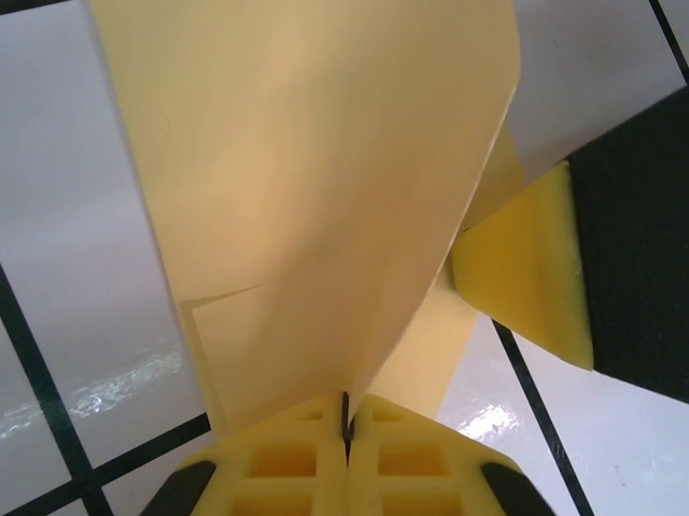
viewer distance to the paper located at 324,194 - 10.5 centimetres
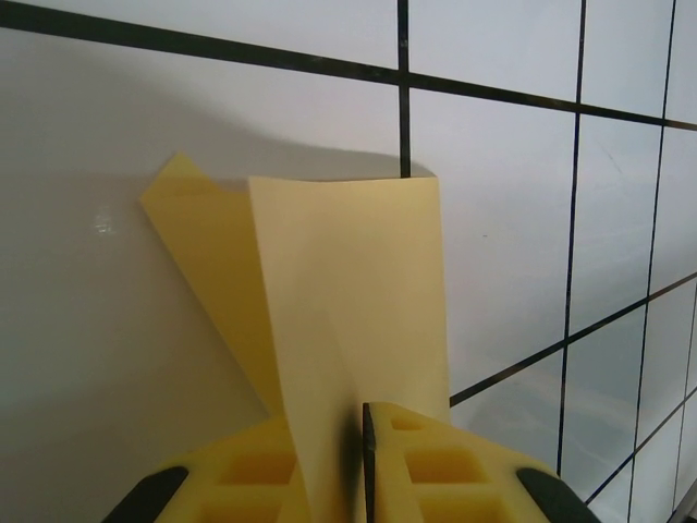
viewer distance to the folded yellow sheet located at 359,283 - 10.8 centimetres
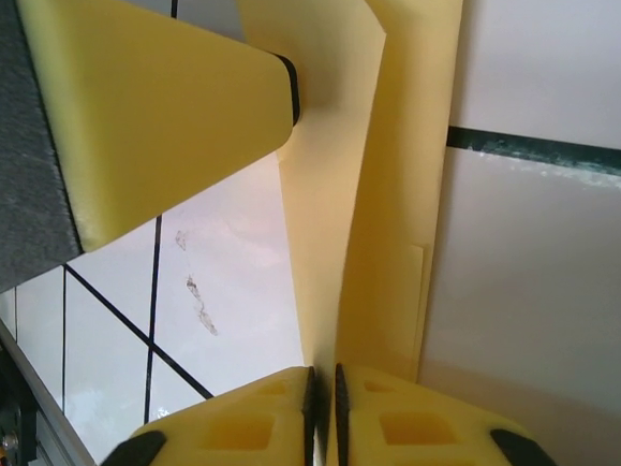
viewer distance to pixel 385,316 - 9.5 centimetres
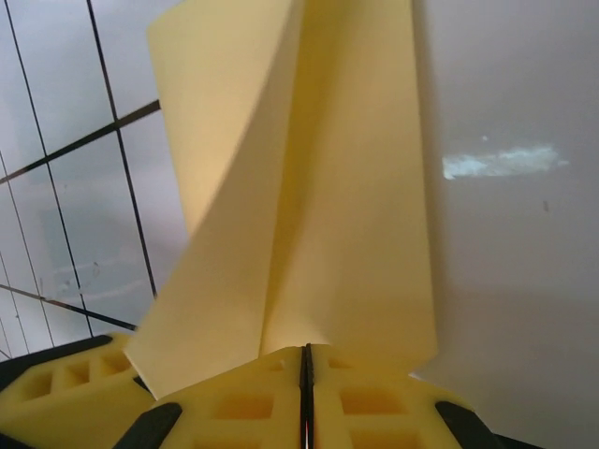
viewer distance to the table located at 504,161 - 7.0 centimetres
